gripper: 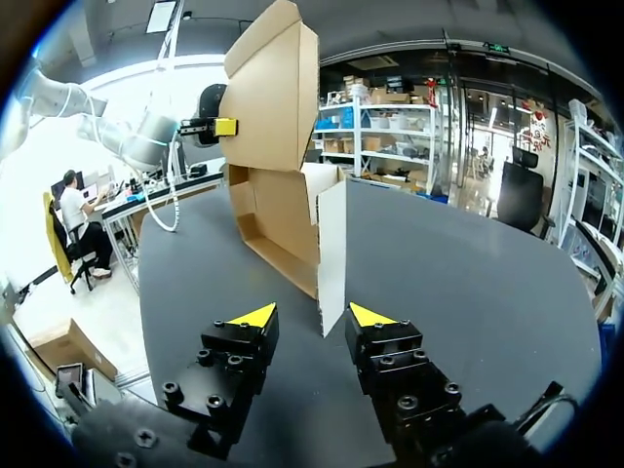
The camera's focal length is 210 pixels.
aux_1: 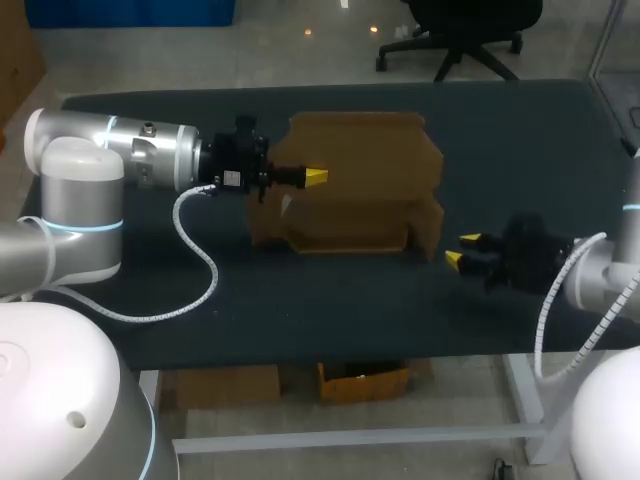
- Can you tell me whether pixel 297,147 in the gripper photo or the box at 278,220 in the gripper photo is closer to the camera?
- Measured from the camera, the closer of pixel 297,147 in the gripper photo and the box at 278,220 in the gripper photo is pixel 297,147 in the gripper photo.
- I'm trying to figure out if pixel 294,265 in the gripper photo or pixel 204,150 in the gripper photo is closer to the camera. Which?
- The nearer to the camera, of pixel 294,265 in the gripper photo and pixel 204,150 in the gripper photo, is pixel 294,265 in the gripper photo.
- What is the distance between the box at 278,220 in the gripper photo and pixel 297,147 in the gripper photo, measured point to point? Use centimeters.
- Taking depth into account, the box at 278,220 in the gripper photo and pixel 297,147 in the gripper photo are 16.8 cm apart.
